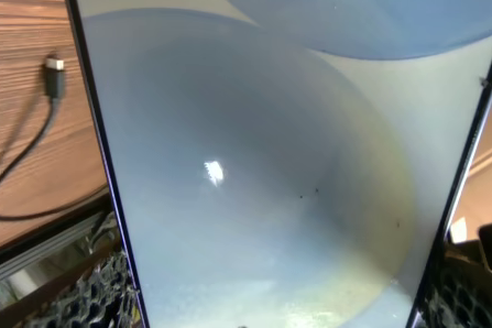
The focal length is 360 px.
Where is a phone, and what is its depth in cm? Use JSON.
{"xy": [293, 52], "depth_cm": 6.5}
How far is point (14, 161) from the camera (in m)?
0.274
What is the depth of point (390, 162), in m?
0.074
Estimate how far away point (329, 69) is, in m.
0.066
